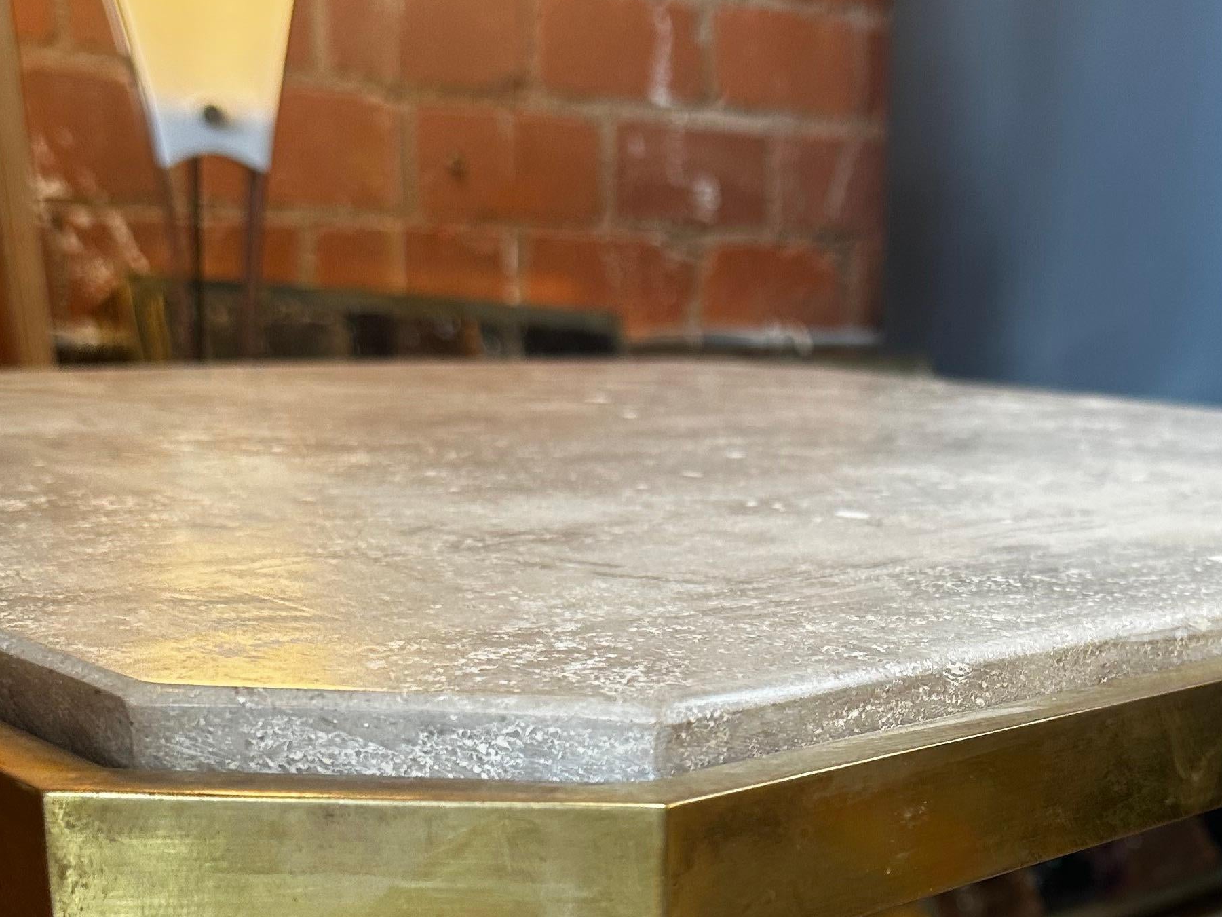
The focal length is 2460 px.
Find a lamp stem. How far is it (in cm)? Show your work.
Position in the image: (197, 258)
Endpoints: (197, 154), (197, 359)
Span in pixels = 359 − 154 = 205 px
Real span ≈ 11.2 cm
Distance = focal length × real span ÷ span in pixels = 2460 × 11.2 ÷ 205 = 134.4 cm
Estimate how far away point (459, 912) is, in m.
0.464
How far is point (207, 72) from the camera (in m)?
1.051
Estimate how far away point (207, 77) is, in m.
1.052
